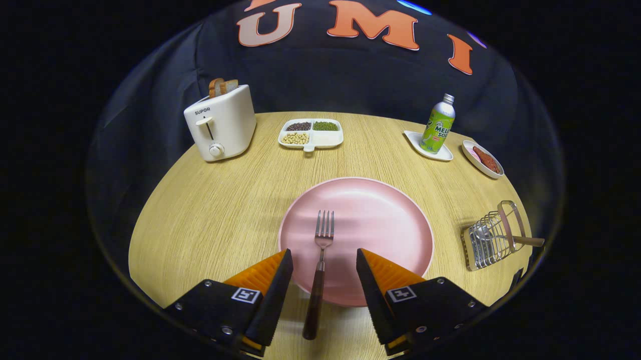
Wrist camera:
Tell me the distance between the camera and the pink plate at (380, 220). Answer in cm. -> About 22 centimeters
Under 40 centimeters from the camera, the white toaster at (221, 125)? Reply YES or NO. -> YES
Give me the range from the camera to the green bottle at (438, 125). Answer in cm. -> About 29 centimeters
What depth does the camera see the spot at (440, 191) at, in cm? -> About 27 centimeters
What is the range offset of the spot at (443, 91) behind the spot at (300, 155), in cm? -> About 8 centimeters
